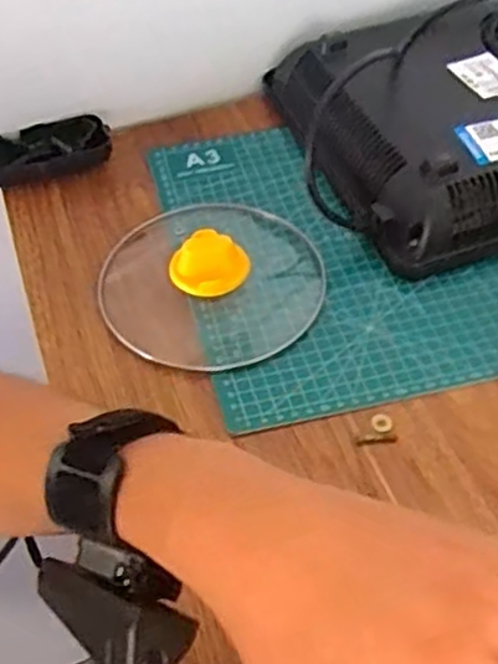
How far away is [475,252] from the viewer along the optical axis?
58.8 cm

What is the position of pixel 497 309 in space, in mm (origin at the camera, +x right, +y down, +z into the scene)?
(169, -16, 559)

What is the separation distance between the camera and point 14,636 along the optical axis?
3.709ft

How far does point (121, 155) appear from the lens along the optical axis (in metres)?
0.704

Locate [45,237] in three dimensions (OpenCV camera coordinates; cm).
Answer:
(-16.7, -7.8, 64.7)

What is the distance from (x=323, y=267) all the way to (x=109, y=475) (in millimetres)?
337

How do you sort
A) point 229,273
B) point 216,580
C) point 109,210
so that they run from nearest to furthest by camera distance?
point 216,580 → point 229,273 → point 109,210

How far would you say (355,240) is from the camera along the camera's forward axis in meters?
0.604

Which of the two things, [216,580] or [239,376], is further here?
[239,376]

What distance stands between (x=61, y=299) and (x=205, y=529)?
35.5cm

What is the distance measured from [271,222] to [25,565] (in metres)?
0.756

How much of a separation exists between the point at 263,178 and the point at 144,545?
0.430 m

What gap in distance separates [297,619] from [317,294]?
0.339 metres

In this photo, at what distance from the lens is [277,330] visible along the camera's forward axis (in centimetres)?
55.0

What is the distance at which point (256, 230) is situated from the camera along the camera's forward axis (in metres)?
0.618

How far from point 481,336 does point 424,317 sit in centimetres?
4.0

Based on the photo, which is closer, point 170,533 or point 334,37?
point 170,533

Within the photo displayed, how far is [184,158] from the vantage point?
67.9cm

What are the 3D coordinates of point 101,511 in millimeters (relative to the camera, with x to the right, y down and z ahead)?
(-54, 65, 291)

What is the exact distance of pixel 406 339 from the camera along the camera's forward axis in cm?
54.6

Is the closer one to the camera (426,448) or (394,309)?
(426,448)

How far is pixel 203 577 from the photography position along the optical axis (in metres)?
0.269

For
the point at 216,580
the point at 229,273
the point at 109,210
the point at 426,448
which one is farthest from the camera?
the point at 109,210
